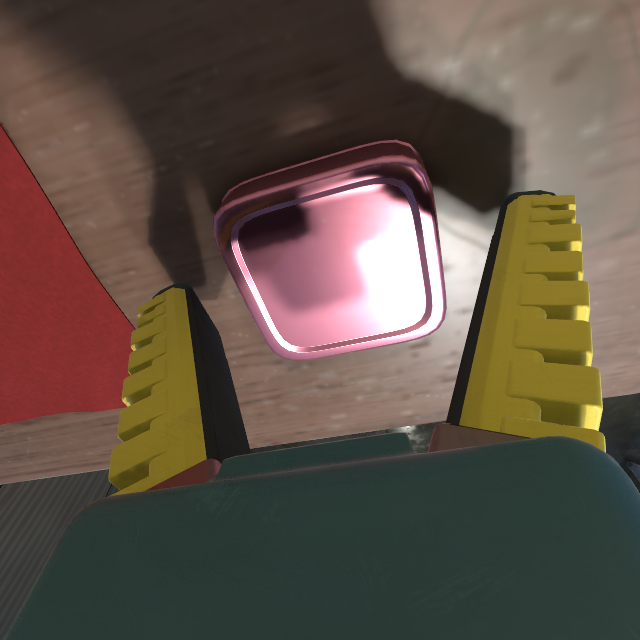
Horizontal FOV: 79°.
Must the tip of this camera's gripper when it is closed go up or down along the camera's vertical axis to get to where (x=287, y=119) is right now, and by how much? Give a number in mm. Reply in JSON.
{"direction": "up", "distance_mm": 50}

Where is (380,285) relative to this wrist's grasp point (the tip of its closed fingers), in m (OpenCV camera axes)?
(0.015, 0.003, 0.005)

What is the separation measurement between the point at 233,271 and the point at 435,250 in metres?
0.073

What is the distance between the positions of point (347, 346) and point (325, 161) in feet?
0.241

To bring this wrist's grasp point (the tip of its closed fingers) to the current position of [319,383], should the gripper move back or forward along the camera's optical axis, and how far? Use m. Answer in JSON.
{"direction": "forward", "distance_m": 0.065}

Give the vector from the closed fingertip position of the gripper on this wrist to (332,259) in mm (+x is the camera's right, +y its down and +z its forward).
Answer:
(-3, -6, -1)

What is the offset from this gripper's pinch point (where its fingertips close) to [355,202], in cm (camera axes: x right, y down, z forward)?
(0.4, -2.2, -1.4)

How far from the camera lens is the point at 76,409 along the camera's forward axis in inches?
8.84

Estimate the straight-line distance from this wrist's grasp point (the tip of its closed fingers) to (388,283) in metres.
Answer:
0.018

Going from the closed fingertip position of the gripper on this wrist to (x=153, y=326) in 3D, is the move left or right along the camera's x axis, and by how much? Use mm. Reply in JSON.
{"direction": "left", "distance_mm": 59}

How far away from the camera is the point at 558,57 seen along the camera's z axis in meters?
0.113

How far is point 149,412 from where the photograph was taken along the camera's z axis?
0.289 ft

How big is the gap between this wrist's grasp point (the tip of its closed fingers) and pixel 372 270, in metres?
0.012

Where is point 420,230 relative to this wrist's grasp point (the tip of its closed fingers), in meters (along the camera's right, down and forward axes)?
(0.026, -0.014, -0.009)

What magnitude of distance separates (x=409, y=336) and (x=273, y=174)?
8.2 centimetres

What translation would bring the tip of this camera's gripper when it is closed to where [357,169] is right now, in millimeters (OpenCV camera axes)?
(4, -30, -21)

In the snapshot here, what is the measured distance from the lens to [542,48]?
11.2cm

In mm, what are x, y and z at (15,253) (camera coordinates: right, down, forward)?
(-128, -28, 162)

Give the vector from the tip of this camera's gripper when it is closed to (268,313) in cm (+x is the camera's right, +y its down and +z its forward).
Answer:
(-2.8, 1.3, 1.6)

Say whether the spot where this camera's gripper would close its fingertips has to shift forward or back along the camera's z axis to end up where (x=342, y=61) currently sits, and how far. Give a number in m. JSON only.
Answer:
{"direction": "back", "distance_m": 0.023}
